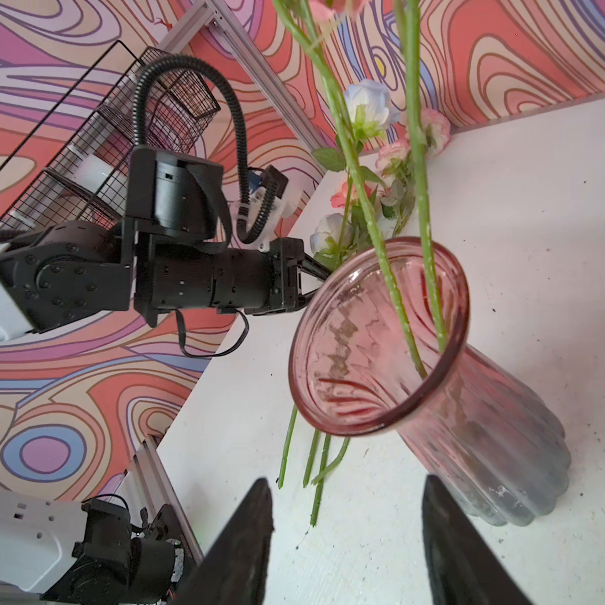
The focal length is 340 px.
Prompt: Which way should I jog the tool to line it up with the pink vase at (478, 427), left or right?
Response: right

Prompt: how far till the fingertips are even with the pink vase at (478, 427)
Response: about 7.1 centimetres

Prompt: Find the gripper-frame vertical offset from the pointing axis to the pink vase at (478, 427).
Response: down: 5.1 centimetres

